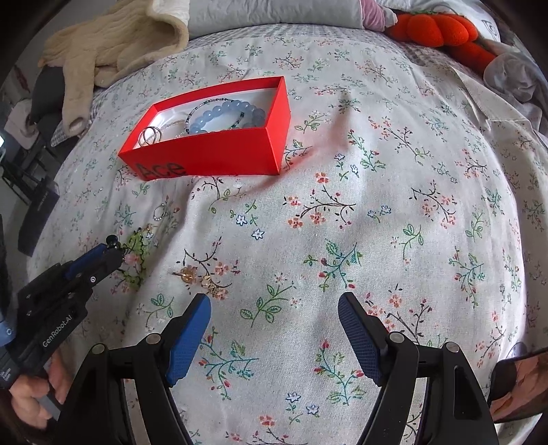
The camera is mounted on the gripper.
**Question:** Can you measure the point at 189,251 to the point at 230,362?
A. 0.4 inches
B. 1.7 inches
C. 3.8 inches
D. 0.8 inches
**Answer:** C

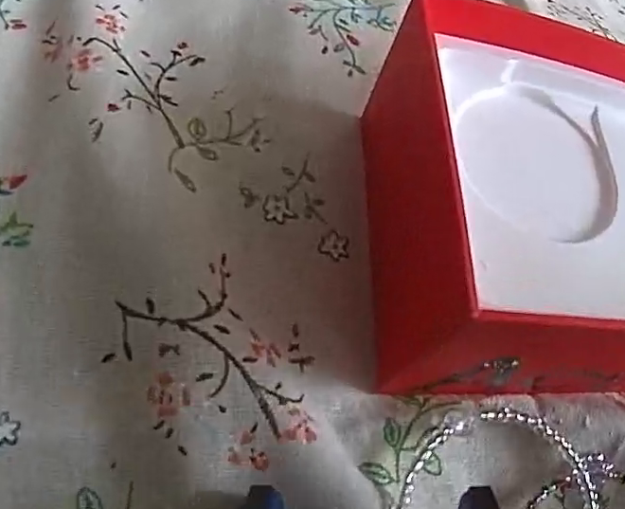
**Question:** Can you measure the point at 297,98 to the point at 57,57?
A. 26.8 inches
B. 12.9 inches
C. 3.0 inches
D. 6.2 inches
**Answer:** C

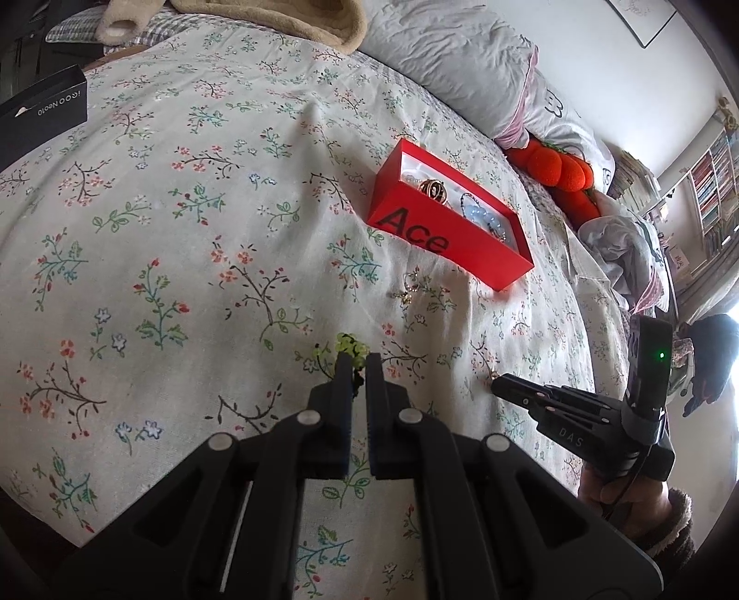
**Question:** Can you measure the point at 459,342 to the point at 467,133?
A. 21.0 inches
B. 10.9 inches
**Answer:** A

